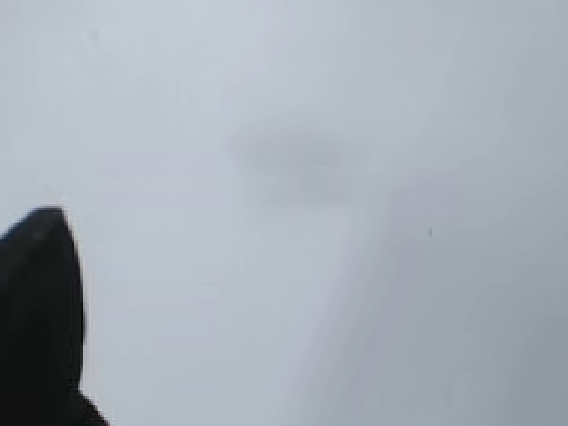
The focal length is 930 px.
**How much distance separates the camera from the spot at pixel (493,8)? Use m. Number only.**
0.328

**From where this photo was taken, how far away is the spot at pixel (390,165)? Use m. Number only.**
0.336

**The spot at pixel (93,307) is less than 0.15 m from camera, true? True or false?**
false

**How far apart, point to point, are the spot at pixel (493,8) and the spot at pixel (390,165)? Use m. Number only.**
0.069

**the depth at the spot at pixel (451,317)? Use m. Number only.**
0.340

**Along the viewing direction, how far away is the spot at pixel (506,152)? Use m. Number only.**
0.333

**How far apart are the spot at pixel (93,307) and the spot at pixel (451,317) in real space, point to point? Use m. Number only.**
0.128

